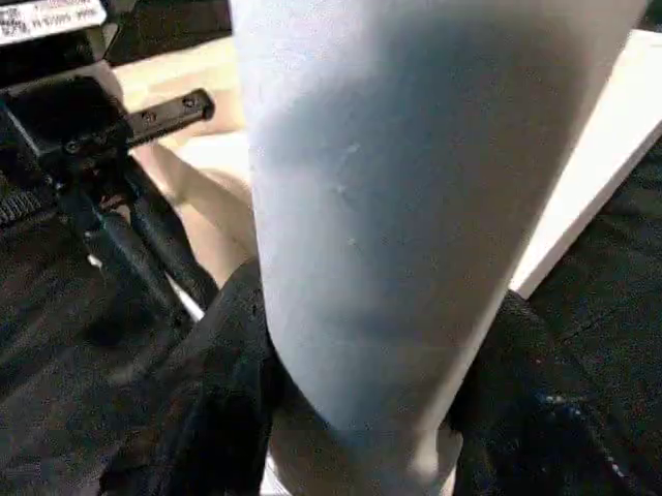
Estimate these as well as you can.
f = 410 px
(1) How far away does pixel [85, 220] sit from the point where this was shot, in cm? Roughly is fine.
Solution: 20 cm
